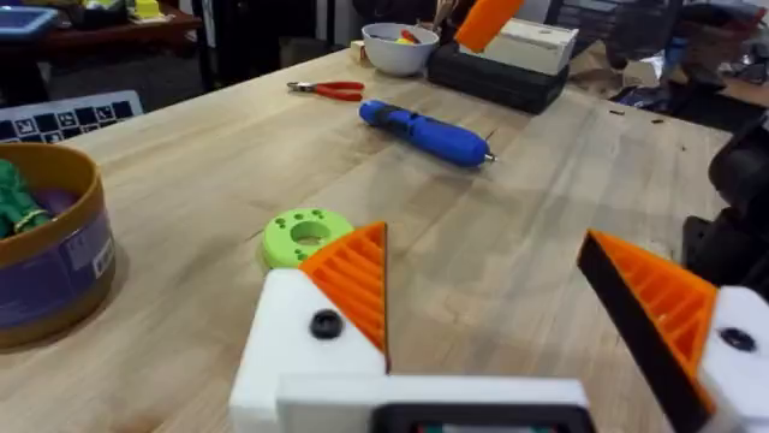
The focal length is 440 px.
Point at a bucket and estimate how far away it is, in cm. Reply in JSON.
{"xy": [48, 241], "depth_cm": 28.2}
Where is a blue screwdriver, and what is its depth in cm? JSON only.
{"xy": [427, 130], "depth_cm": 59.5}
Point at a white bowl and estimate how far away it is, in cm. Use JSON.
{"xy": [398, 46], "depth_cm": 81.4}
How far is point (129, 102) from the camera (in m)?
1.461
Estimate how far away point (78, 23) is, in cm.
129.2
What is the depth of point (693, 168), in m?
0.653
